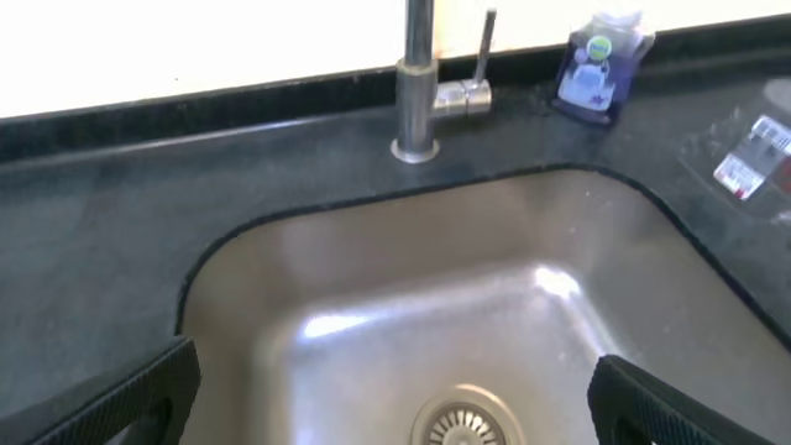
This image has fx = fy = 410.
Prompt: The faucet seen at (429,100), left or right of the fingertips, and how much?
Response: Should be 2.6 centimetres right.

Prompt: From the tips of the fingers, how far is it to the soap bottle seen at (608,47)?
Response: I estimate 41.4 centimetres.

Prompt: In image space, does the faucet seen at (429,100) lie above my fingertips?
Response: Yes.

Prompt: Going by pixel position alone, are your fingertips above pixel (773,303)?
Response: No.

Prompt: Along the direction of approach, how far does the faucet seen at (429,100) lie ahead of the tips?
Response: 29.6 centimetres from the fingertips.

